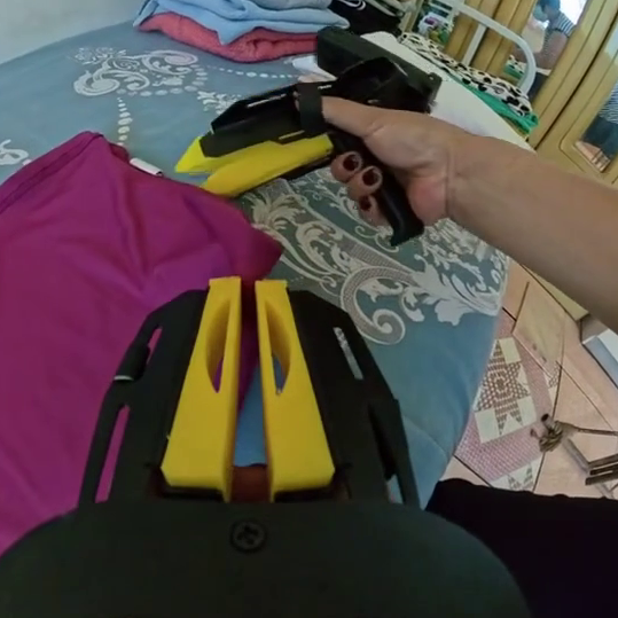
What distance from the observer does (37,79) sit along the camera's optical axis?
0.418 meters

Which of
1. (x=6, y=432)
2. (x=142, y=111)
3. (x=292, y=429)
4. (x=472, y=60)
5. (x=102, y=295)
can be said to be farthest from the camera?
(x=472, y=60)

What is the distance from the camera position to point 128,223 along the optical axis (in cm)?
29.6

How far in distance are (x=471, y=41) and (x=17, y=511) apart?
5.915ft

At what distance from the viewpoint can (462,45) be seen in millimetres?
1041

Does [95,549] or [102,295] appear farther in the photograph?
[102,295]

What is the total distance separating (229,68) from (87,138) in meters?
0.416

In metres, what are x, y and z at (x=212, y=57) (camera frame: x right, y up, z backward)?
(-0.203, 0.595, -0.596)

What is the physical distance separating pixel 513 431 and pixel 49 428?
1.542 m

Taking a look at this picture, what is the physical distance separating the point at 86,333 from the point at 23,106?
0.544m

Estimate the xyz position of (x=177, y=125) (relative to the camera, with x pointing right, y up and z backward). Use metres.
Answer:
(-0.200, 0.293, -0.430)

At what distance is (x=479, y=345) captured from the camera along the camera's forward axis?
0.376 m

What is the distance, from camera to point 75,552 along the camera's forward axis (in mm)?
37

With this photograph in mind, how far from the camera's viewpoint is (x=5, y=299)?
0.227m

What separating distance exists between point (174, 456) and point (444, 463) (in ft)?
1.037

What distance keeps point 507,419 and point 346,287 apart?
1.281 meters

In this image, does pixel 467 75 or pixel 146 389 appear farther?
pixel 467 75

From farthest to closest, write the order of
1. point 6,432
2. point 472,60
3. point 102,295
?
point 472,60 > point 102,295 > point 6,432

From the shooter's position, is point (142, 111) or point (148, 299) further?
point (142, 111)

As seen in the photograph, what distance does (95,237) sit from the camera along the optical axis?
11.18 inches

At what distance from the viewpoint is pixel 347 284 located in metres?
0.360

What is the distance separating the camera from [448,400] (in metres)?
0.326

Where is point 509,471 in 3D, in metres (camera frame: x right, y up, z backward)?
(0.847, -0.657, -1.106)
